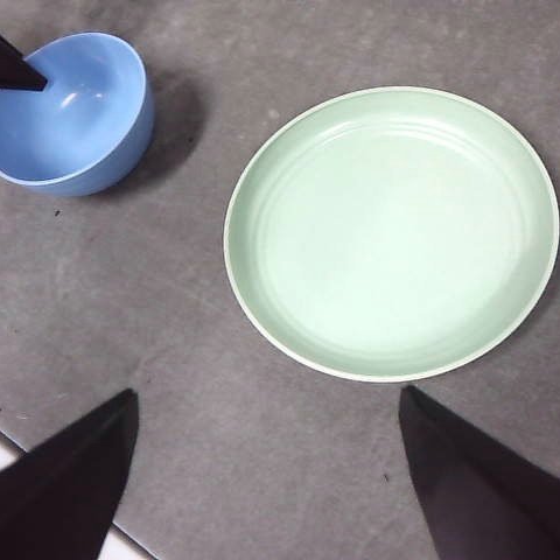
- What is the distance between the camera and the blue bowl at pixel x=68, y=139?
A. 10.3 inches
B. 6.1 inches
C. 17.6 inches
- C.
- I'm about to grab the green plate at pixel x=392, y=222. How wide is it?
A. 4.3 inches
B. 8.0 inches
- B.
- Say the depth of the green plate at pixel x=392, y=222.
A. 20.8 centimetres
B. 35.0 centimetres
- B.
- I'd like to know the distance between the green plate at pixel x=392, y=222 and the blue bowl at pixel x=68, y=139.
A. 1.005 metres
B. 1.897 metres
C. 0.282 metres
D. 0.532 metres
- C.
